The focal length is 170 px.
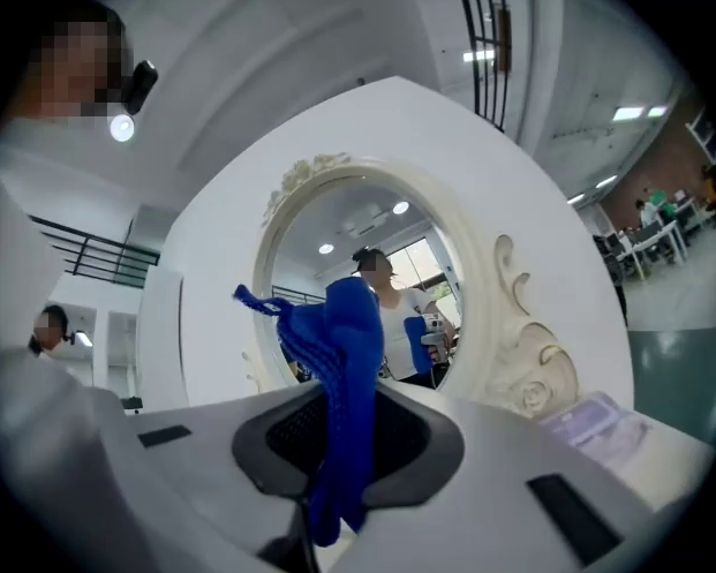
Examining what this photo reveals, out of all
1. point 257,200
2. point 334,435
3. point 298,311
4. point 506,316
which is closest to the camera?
point 334,435

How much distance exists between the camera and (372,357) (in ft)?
0.29

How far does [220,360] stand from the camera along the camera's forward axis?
0.47 m

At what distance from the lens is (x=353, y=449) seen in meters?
0.07

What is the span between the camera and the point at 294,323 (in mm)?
96

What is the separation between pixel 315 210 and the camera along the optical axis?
0.44 meters

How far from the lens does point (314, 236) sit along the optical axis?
1.412 ft

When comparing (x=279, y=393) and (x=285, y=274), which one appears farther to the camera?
(x=285, y=274)

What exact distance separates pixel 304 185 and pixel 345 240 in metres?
0.20

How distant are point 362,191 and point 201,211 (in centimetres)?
143.1

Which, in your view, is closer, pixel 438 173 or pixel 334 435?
pixel 334 435

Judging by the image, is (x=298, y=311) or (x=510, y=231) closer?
(x=298, y=311)

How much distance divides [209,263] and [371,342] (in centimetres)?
89.8

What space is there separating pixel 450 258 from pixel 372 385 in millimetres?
244

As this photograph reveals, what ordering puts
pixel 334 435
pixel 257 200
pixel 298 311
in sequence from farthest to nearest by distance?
pixel 257 200 > pixel 298 311 > pixel 334 435

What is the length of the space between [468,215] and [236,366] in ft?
2.13

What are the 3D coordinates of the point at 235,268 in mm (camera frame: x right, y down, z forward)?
(-407, -62, 509)

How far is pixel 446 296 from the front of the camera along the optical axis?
0.853 ft

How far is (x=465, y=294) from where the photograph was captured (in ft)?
0.75

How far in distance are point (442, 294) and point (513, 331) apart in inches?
4.67

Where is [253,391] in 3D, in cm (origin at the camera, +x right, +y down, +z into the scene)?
(-26.9, 27.0, 36.7)

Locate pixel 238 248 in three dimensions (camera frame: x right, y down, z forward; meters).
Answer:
(-0.421, -0.135, 0.534)

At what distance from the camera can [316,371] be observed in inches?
3.49
